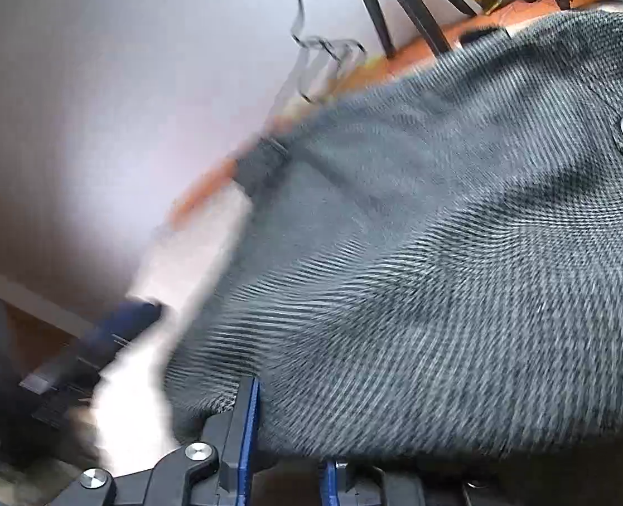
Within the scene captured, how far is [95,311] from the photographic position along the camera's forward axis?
1202 millimetres

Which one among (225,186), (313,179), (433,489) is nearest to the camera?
(433,489)

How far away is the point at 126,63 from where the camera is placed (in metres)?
0.35

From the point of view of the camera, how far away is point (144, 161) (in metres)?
0.52

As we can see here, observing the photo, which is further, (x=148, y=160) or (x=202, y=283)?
(x=148, y=160)

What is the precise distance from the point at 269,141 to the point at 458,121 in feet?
0.52

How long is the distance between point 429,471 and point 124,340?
0.18m

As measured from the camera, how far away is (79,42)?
1.036 feet

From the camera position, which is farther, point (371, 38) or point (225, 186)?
point (225, 186)

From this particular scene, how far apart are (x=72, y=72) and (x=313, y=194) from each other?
0.43 metres

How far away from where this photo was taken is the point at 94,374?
0.488 feet

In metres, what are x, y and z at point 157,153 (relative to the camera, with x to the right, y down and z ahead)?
(-0.242, -0.166, 0.497)

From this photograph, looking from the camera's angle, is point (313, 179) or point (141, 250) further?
point (141, 250)

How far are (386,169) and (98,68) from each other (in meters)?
0.42

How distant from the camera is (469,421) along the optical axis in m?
0.07

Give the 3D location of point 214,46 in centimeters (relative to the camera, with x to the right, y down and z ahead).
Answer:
(-10.6, -24.9, 34.2)

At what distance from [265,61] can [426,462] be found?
40.6 centimetres

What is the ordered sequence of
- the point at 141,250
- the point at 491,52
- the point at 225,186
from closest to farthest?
the point at 491,52 → the point at 225,186 → the point at 141,250

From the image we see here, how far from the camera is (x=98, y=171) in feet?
1.77

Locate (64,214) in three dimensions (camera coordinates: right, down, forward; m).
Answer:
(-0.574, -0.111, 0.657)

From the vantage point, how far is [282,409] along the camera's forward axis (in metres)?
0.10

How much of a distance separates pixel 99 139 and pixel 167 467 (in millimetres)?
571

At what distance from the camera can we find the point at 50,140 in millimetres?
470
